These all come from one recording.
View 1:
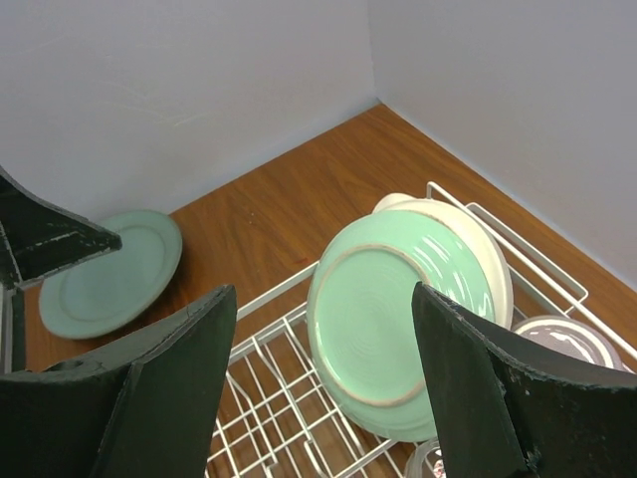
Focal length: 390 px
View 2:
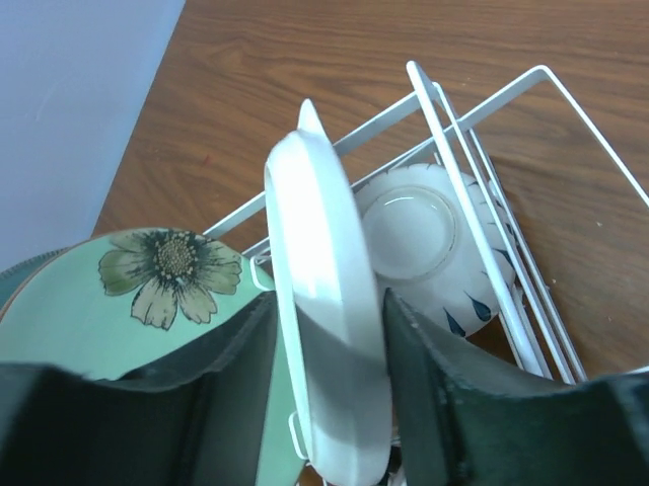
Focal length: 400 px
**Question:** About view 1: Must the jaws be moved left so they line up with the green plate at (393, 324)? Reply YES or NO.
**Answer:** NO

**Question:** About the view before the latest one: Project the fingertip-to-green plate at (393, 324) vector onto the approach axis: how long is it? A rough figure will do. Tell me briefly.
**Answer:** 0.07 metres ahead.

